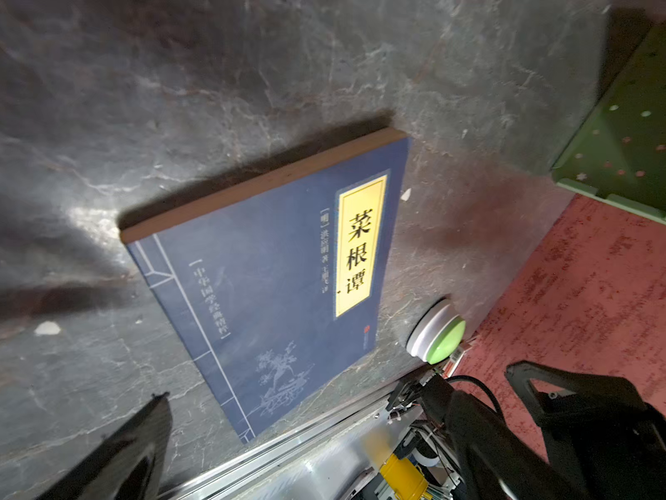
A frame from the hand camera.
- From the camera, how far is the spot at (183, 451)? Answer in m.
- 0.174 m.
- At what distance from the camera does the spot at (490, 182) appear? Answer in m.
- 0.285 m.
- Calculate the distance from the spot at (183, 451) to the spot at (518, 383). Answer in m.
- 0.233 m.
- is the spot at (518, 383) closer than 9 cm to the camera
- No.
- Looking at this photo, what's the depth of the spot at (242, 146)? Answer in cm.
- 10.3 cm.
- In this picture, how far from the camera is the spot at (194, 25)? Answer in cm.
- 7.6 cm.
